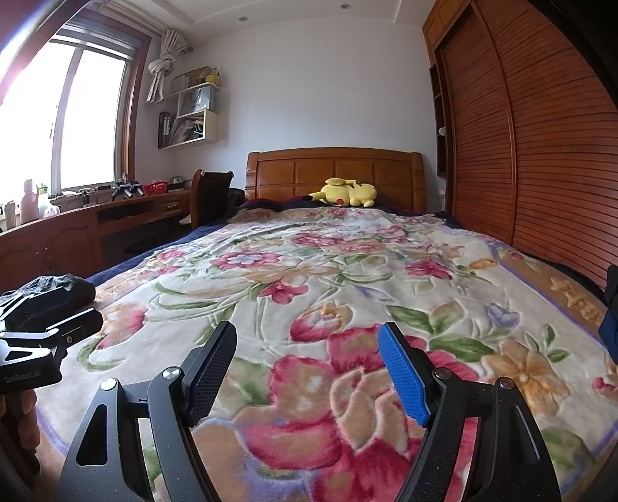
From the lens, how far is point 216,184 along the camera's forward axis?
1.458 metres

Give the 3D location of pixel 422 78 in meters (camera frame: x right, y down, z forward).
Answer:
(0.981, -1.562, 1.389)

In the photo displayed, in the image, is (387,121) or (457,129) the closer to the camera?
(457,129)

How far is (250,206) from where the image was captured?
5.321 feet

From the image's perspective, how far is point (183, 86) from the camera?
1594 millimetres

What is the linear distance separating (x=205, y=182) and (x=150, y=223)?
0.581 meters

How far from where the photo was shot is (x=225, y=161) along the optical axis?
75.46 inches

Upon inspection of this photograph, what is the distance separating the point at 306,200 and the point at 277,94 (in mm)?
1077

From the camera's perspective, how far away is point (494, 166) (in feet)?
2.296

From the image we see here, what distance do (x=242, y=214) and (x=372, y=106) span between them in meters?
1.337

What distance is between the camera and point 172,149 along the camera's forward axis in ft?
6.094

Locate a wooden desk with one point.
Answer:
[77,232]

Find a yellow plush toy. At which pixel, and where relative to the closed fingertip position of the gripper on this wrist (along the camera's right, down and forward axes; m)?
(344, 193), offset (0.243, -0.493, 1.386)

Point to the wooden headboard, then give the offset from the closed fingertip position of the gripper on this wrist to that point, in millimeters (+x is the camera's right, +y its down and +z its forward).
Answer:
(336,174), offset (219, -699, 1565)

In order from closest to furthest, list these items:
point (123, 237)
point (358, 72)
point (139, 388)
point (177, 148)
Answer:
1. point (139, 388)
2. point (123, 237)
3. point (358, 72)
4. point (177, 148)

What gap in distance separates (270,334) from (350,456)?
125 mm

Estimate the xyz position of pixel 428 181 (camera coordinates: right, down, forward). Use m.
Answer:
(0.963, -0.649, 1.643)

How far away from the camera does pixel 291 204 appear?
1.540m

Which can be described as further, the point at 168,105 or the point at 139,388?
the point at 168,105

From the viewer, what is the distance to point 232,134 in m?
1.837
